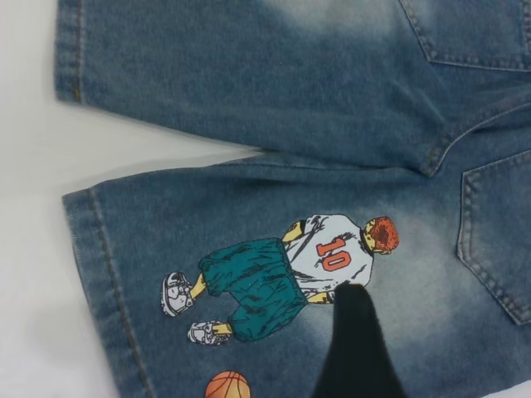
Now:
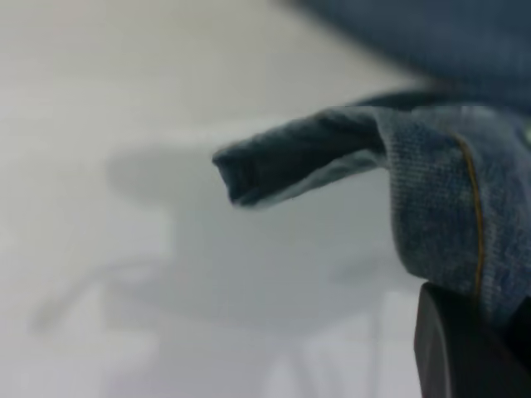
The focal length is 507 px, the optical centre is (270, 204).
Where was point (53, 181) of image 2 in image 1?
out of view
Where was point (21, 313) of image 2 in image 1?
out of view
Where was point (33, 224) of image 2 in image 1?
out of view
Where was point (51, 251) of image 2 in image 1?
out of view
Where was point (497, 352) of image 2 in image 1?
on the gripper
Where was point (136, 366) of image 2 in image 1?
out of view
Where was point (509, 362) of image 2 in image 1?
on the gripper
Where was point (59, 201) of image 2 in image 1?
out of view
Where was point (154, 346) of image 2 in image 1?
out of view
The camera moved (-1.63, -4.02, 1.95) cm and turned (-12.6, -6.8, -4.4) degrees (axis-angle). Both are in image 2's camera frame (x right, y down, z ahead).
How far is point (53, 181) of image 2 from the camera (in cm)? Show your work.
Match in image 1: out of view, so can't triangulate
Depth by eye ~ 27.3 cm
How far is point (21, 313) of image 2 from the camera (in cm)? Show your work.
Match in image 1: out of view, so can't triangulate
Depth by eye ~ 27.2 cm
